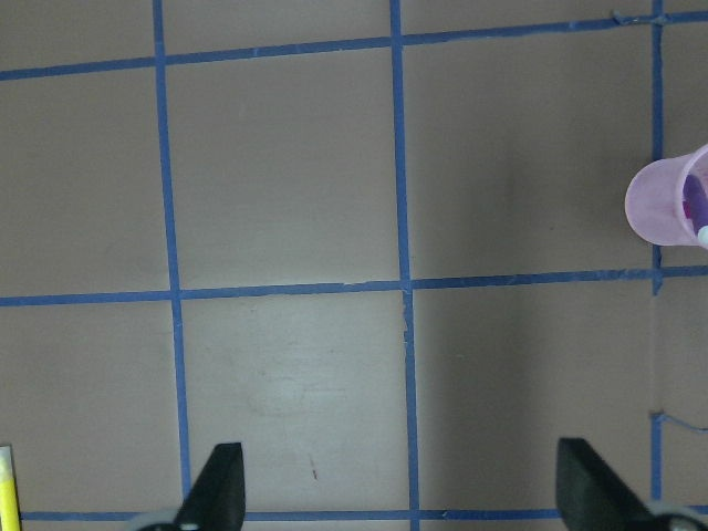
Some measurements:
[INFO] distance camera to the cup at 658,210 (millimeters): 431
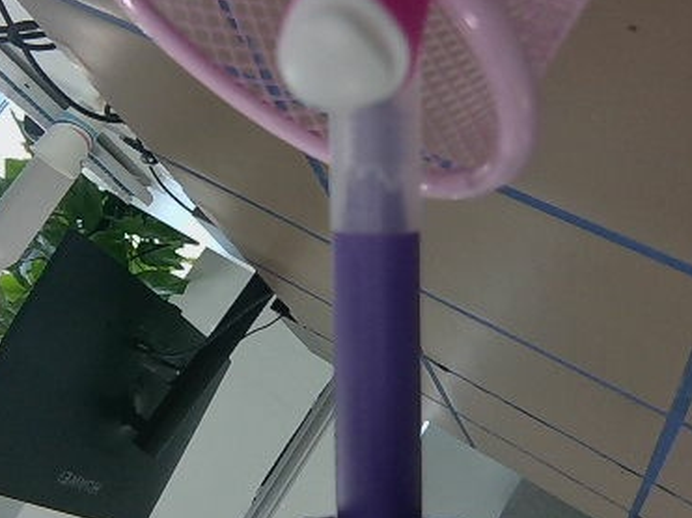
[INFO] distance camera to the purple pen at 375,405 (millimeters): 140
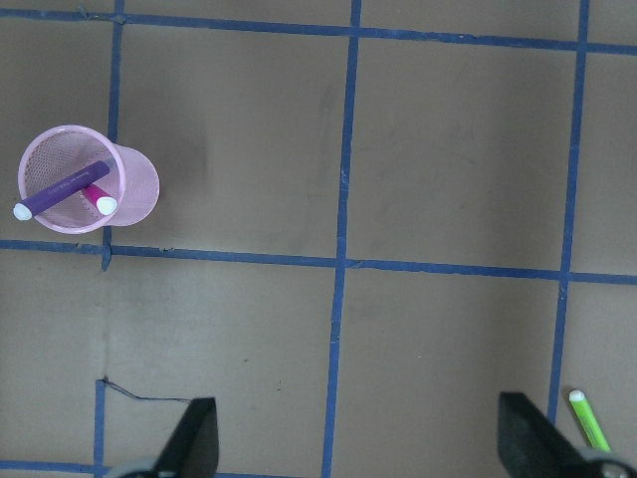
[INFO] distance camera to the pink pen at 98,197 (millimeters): 403
